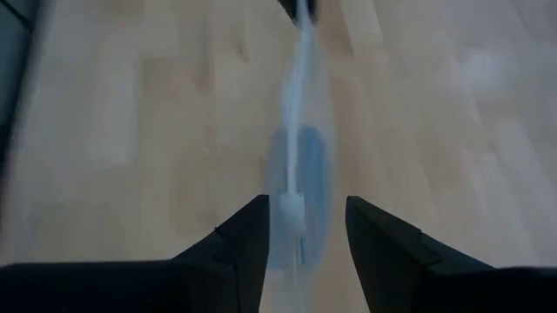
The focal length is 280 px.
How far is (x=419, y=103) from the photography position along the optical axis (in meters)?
0.32

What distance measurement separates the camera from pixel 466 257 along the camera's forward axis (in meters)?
0.06

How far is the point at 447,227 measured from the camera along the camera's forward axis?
0.27 m

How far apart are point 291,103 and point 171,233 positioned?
0.18 meters

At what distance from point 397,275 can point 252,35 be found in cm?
34.3

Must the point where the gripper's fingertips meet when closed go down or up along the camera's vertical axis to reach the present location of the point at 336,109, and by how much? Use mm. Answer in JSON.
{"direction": "up", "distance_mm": 72}

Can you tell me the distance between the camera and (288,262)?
0.26 metres

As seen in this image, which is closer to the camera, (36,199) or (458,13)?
(36,199)

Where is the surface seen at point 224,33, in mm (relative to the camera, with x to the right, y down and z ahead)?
(-70, -155, 351)

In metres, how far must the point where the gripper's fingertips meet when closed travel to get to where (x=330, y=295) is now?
0.18

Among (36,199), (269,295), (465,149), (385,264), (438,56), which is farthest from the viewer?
(438,56)

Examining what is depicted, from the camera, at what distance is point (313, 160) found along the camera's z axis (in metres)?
0.29

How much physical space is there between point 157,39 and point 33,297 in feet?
1.21

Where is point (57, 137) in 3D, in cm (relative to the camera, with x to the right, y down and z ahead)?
(-23.6, -2.1, 29.5)

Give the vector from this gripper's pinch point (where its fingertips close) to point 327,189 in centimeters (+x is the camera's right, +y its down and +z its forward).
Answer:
(3.6, 1.3, 17.5)

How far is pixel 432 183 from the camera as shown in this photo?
0.952ft

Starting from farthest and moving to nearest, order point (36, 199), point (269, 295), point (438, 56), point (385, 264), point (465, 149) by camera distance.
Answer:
point (438, 56), point (465, 149), point (36, 199), point (269, 295), point (385, 264)

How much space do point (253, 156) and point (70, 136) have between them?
19.6 cm

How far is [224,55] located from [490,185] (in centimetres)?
32.8

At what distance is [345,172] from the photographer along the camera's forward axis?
0.955ft

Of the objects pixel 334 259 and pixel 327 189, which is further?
pixel 327 189

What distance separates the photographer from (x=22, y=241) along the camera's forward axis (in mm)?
257

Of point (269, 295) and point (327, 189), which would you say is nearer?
point (269, 295)

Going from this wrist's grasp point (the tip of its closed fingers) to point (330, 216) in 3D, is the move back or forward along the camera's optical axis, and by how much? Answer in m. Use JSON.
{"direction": "forward", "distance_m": 0.165}

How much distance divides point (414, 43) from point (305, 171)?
0.23m

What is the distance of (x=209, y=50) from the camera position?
341mm

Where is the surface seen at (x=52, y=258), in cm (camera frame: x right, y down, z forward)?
(-20.7, 9.1, 25.2)
